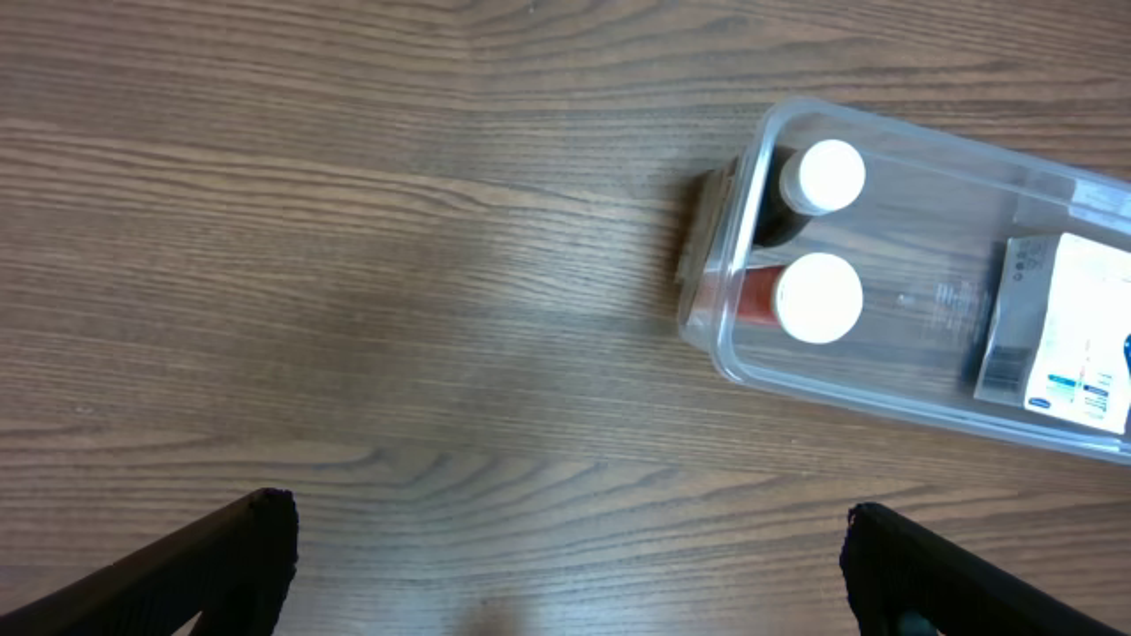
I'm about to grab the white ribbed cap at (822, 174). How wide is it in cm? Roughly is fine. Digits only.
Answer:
3
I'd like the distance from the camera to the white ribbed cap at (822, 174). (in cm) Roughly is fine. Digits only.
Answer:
24
